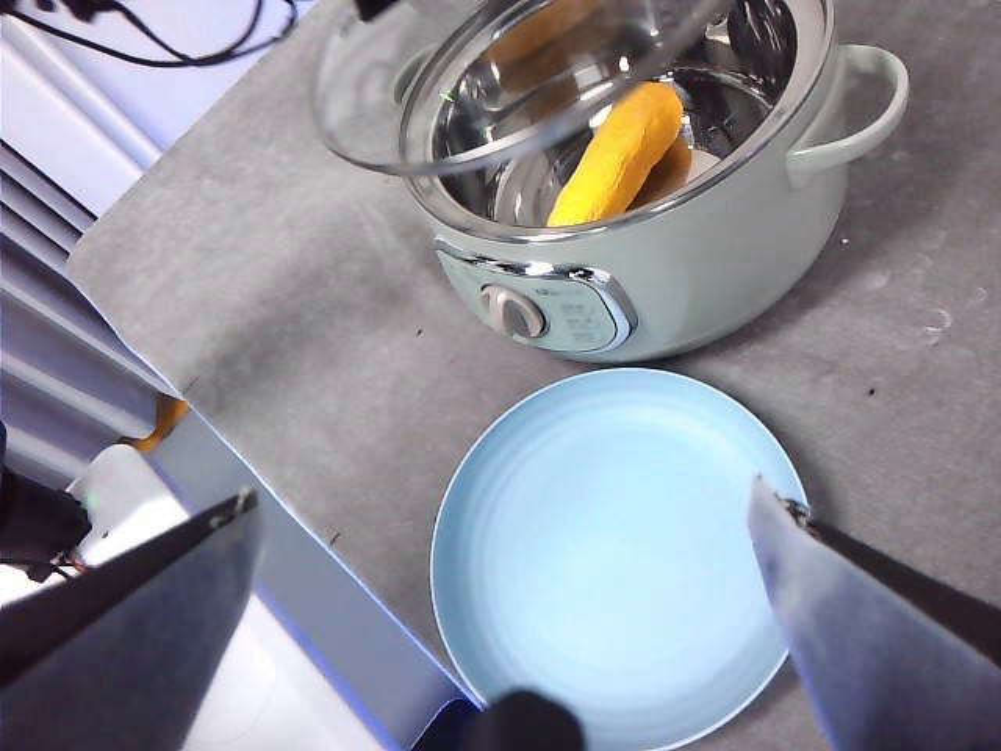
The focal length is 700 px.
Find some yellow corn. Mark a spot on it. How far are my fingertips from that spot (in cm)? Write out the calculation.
Where the fingertips would meet: pixel (512, 509), depth ≈ 13.4 cm
Yellow corn: pixel (618, 157), depth ≈ 41.9 cm
Forward = object depth - fingertip depth = 41.9 - 13.4 = 28.5 cm
Right of the fingertips ≈ 6.2 cm
Down from the fingertips ≈ -15.4 cm
Distance = √(forward² + right² + down²) = √(28.5² + 6.2² + (-15.4)²) = 33.0 cm
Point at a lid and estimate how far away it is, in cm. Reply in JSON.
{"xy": [471, 94], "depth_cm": 45.7}
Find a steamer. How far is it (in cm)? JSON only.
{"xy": [688, 266], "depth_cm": 35.0}
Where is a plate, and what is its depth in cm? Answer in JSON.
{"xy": [618, 548], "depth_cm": 37.9}
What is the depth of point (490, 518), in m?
0.414
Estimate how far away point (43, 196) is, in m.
1.297
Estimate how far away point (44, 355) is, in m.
1.431
